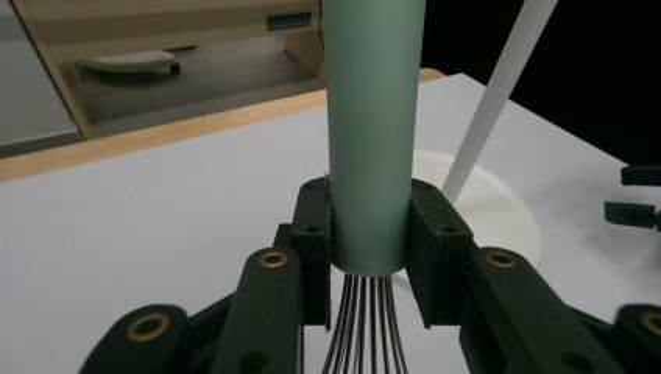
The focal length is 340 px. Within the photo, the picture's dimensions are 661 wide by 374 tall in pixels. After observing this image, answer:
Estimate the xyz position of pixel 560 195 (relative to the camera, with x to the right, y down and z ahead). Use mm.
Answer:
(288, 10, 421)

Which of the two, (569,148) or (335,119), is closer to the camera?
(335,119)

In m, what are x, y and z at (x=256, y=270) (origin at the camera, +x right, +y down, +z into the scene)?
(-0.015, 0.017, 0.068)

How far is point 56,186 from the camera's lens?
1.167 ft

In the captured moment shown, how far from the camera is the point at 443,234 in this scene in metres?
0.076

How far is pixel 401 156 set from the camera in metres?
0.087

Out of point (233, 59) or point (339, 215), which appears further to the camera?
point (233, 59)

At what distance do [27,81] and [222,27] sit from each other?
689mm

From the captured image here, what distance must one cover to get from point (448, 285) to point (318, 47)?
6.163 ft

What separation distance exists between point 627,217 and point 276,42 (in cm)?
222.3

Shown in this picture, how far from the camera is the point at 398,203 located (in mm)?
91

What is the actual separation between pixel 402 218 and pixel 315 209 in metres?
0.025

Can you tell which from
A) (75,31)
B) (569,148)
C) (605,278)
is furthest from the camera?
(75,31)

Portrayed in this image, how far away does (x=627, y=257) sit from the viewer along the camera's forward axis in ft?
1.170

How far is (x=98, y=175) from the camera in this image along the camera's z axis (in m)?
0.374

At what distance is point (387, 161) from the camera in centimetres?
8.6

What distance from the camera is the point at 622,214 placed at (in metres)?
0.346

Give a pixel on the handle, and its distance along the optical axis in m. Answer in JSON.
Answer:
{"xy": [371, 141], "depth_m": 0.084}
